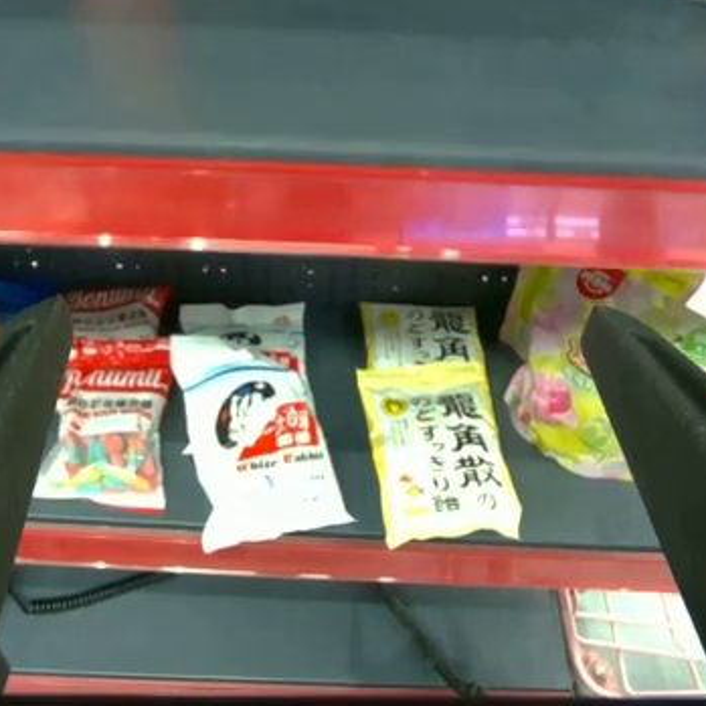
- object length the snack bag near x=257, y=450: 17 centimetres
- width of the snack bag near x=257, y=450 in scene: 11 centimetres
- sensor-to-red edge strip near x=61, y=545 distance: 55 centimetres
- the snack bag near x=257, y=450 z distance from camera: 56 centimetres
